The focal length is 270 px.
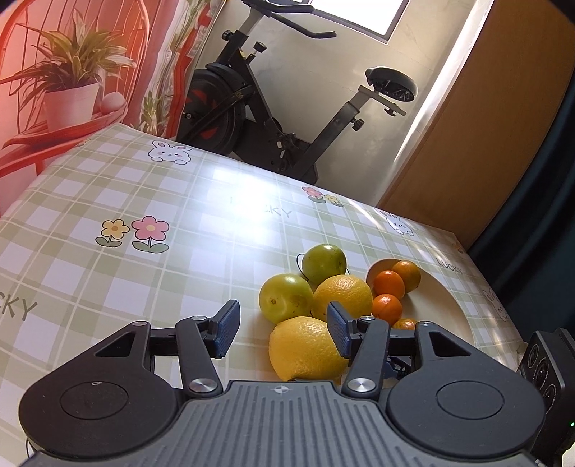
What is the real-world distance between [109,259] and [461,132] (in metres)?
0.722

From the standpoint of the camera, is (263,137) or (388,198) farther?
(263,137)

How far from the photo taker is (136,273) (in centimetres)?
20.1

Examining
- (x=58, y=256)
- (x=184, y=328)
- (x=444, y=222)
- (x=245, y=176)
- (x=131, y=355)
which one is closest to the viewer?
(x=131, y=355)

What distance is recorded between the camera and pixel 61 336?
132mm

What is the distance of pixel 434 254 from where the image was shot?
18.44 inches

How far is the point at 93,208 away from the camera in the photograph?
22.6 cm

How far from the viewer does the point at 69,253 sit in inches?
7.05

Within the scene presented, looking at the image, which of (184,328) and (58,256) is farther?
(58,256)

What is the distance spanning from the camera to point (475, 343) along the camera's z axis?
12.08 inches

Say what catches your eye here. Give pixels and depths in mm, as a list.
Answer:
- exercise bike (256,103): 951 mm

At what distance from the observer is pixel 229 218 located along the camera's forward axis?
30.7 cm

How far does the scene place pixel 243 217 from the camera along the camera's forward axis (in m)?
0.318

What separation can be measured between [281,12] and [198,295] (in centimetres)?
97.4

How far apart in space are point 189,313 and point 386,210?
619 mm

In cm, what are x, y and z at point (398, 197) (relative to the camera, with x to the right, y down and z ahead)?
(29.8, -12.0, 65.7)

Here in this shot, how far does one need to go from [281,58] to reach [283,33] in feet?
0.458

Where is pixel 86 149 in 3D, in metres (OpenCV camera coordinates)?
(-0.282, -0.135, 0.291)
